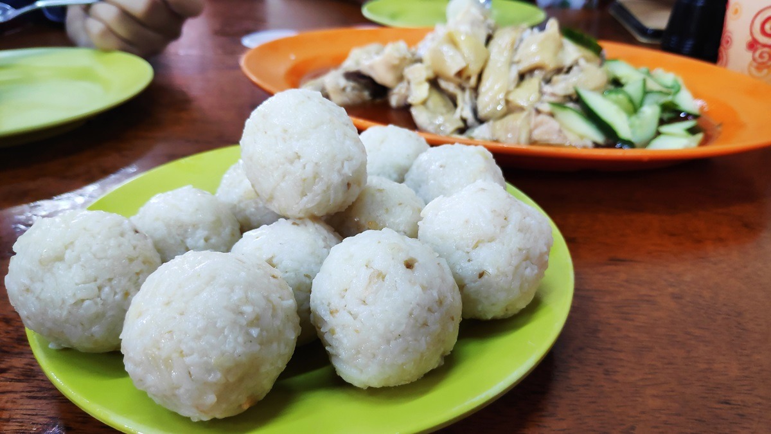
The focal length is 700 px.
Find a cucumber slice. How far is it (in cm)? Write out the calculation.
Location: (675, 141)
Edge pixels: (648, 143), (703, 137)
Span in the image = sqrt((703 - 648)^2 + (143 - 137)^2) = 55 px
Actual span: about 2.6 cm
Distance from the camera = focal length * actual span / span in the image = 700 * 2.6 / 55 = 33.1 cm
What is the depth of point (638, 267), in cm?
25.6
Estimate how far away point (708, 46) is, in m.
0.51
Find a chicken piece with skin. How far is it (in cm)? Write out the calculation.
Location: (498, 75)
Edge pixels: (487, 119), (509, 27)
Span in the image = sqrt((509 - 487)^2 + (119 - 27)^2) = 95 px
Actual span: about 5.0 cm
Distance from the camera = focal length * actual span / span in the image = 700 * 5.0 / 95 = 36.8 cm
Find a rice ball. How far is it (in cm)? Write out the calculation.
Location: (209, 334)
Edge pixels: (131, 377), (290, 289)
Span in the image = sqrt((290 - 131)^2 + (377 - 289)^2) = 182 px
Actual span: about 4.7 cm
Distance from the camera = focal length * actual span / span in the image = 700 * 4.7 / 182 = 18.1 cm
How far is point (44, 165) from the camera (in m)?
0.31
